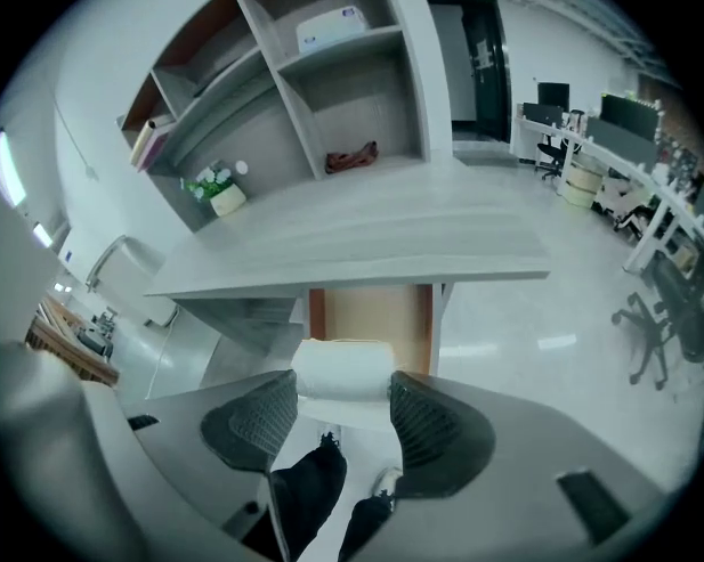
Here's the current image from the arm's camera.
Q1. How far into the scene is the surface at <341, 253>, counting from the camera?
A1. Around 17.9 cm

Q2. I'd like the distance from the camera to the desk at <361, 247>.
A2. Around 17.6 cm

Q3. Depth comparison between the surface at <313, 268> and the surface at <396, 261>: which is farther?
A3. The surface at <313, 268>

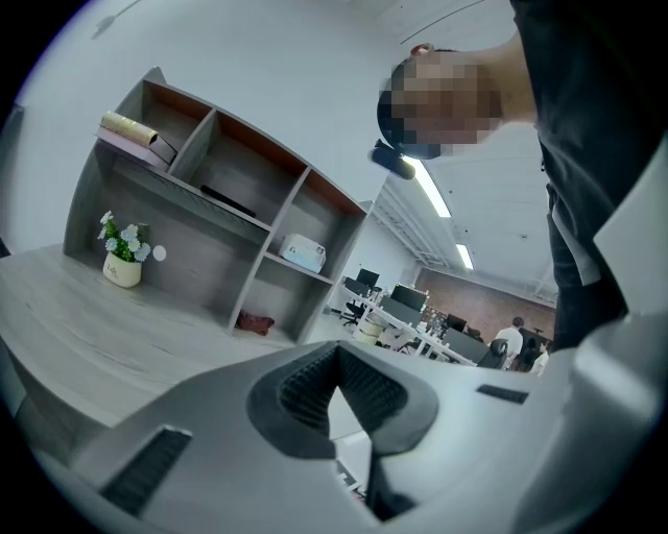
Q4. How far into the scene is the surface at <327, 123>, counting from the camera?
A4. Around 47.0 cm

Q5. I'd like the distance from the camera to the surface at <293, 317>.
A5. Around 60.2 cm

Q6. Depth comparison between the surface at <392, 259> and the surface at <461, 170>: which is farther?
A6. The surface at <392, 259>

